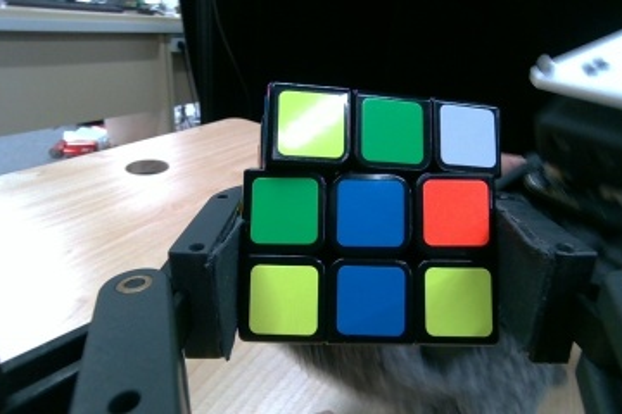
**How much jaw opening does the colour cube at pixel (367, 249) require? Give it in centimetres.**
Approximately 6.1cm.

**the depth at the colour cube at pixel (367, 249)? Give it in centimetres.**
Approximately 9.0cm.

